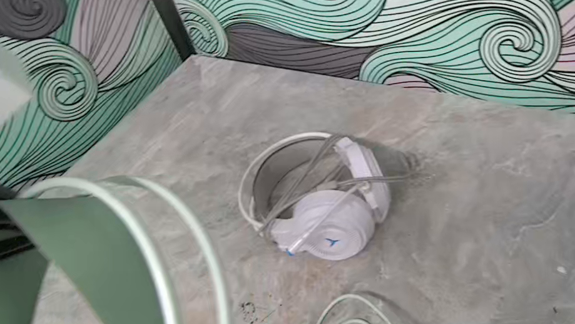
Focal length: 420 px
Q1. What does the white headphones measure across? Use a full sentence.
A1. Measured across, the white headphones comes to 156 millimeters.

